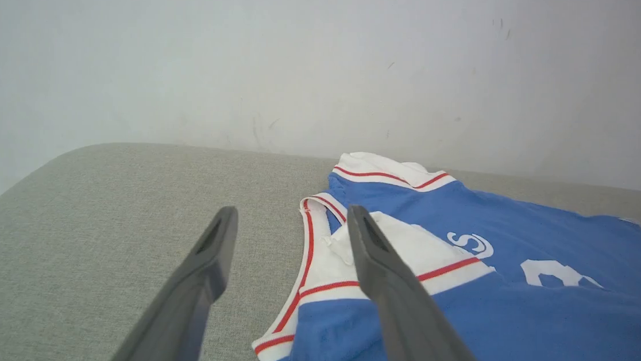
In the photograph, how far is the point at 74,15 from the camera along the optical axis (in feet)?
1.43

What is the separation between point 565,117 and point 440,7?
34.3 cm

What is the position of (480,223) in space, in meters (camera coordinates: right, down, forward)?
(0.176, 0.047, 0.321)

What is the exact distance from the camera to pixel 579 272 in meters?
0.27

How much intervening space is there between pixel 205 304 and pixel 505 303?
0.25 metres

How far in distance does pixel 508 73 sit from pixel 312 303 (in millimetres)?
532

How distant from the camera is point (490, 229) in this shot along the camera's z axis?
0.31 m

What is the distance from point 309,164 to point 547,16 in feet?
1.49

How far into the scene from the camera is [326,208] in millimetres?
310

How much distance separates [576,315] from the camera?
0.772 ft

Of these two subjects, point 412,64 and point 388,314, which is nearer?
point 388,314

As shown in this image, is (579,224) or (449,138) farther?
(449,138)

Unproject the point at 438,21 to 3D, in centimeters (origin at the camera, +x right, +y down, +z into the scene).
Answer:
(19.0, -25.7, 45.5)

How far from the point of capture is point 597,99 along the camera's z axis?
535 millimetres

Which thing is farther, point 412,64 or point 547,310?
point 412,64

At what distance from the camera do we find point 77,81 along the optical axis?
1.652ft

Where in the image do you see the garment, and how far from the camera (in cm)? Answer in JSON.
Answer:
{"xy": [512, 272], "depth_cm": 26.5}

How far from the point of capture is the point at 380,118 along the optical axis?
55.4 centimetres
